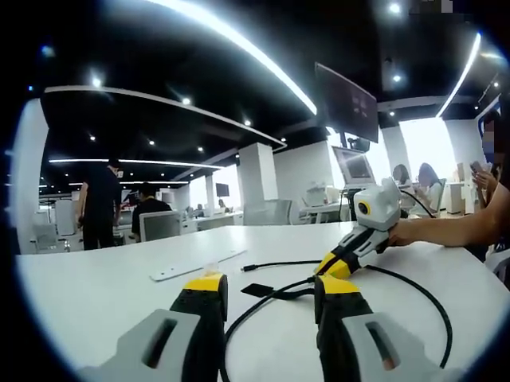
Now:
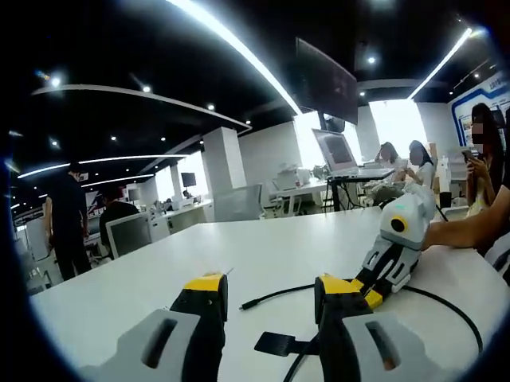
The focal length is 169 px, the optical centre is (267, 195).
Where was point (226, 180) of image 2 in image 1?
[259, 194]
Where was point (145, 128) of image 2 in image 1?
[183, 137]
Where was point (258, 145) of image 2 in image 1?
[292, 162]
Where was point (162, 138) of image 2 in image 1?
[200, 149]
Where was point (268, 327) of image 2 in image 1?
[258, 282]
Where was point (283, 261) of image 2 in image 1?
[287, 249]
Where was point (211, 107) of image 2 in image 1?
[247, 123]
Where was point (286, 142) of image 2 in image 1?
[319, 161]
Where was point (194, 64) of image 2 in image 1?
[230, 81]
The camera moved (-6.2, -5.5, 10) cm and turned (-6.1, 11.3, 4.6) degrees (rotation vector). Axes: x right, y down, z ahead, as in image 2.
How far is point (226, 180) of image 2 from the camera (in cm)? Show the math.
Same point in image 1: (259, 194)
Lens distortion: small
Without the rotation = (259, 194) rotated by (6.1, -11.3, -4.6) degrees = (224, 178)
Disparity in x = 224 − 226 = -2 px, too small to triangulate
Depth by eye ≈ 414.2 cm
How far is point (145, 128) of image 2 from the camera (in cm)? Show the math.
Same point in image 1: (183, 137)
Lens distortion: too large to triangulate
Depth by eye ≈ 291.7 cm
